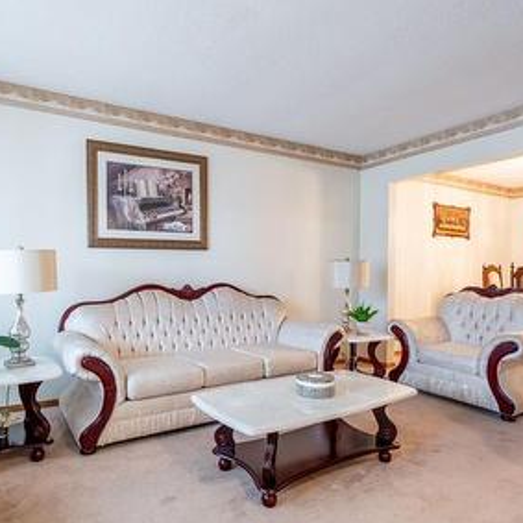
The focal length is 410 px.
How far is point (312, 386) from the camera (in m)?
2.303
